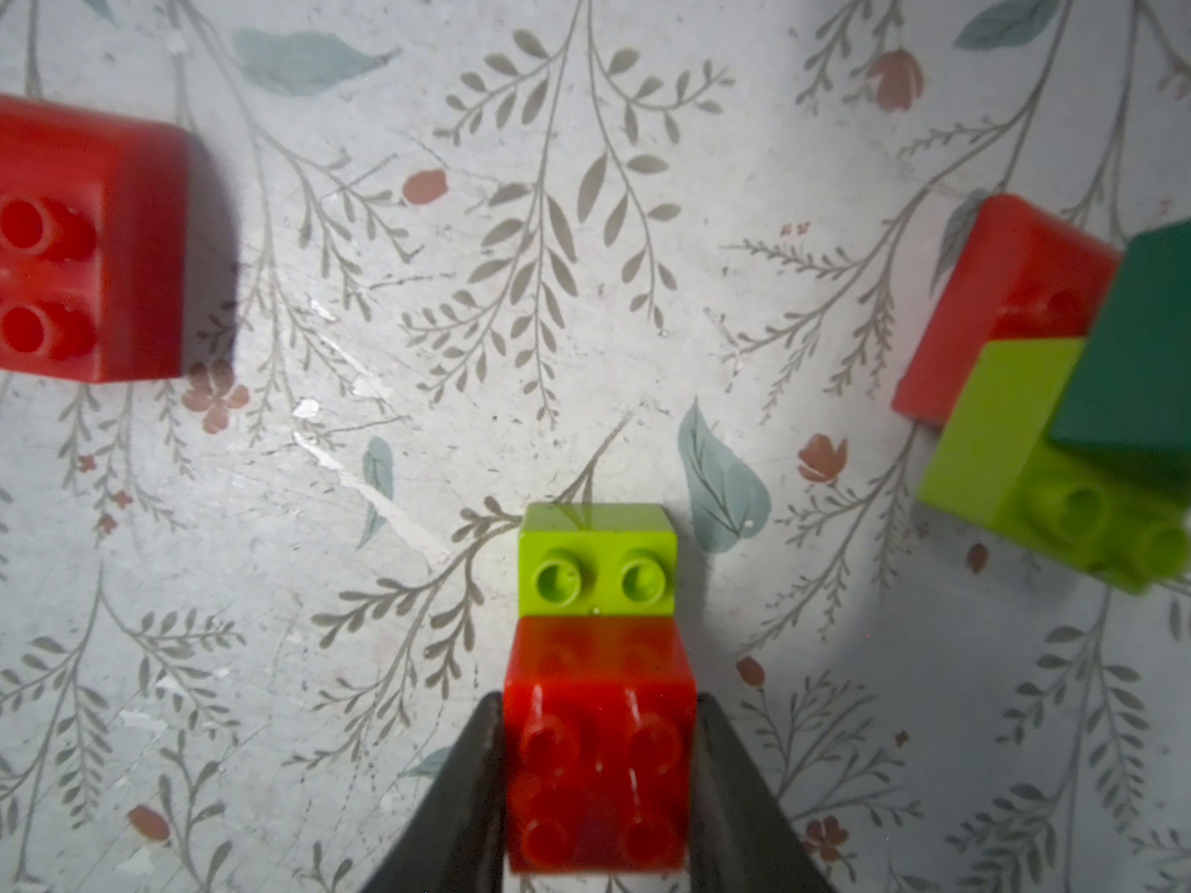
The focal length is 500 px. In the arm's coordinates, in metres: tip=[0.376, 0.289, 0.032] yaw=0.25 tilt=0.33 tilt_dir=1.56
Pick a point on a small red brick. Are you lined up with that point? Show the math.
Small red brick: pixel (598, 772)
Where the gripper would land: (606, 724)
Gap right in the picture ≈ -0.002 m
Gap up in the picture ≈ -0.001 m
Picture right, in the arm's axes = (cos(yaw), sin(yaw)) = (cos(0.25), sin(0.25)) = (0.969, 0.247)
Picture up, in the arm's axes = (-sin(yaw), cos(yaw)) = (-0.247, 0.969)
Move = gap right × picture right + gap up × picture up = -0.002 × (0.969, 0.247) + (-0.001) × (-0.247, 0.969) = (-0.002, -0.001) m
Target = tip + move = (0.376, 0.289) + (-0.002, -0.001) = (0.374, 0.288) m
Length of the move = √((-0.002)² + (-0.001)²) = 0.002 m
Lined up (within 0.02 m)? 0.002 < 0.02, so yes
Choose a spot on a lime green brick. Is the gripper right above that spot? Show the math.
Lime green brick: pixel (598, 561)
Where the gripper would land: (606, 724)
Gap right in the picture ≈ -0.001 m
Gap up in the picture ≈ 0.026 m
Picture right, in the arm's axes = (cos(yaw), sin(yaw)) = (cos(0.25), sin(0.25)) = (0.969, 0.247)
Picture up, in the arm's axes = (-sin(yaw), cos(yaw)) = (-0.247, 0.969)
Move = gap right × picture right + gap up × picture up = -0.001 × (0.969, 0.247) + 0.026 × (-0.247, 0.969) = (-0.007, 0.025) m
Target = tip + move = (0.376, 0.289) + (-0.007, 0.025) = (0.369, 0.314) m
Length of the move = √((-0.007)² + 0.025²) = 0.026 m
Lined up (within 0.02 m)? 0.026 ≥ 0.02, so no
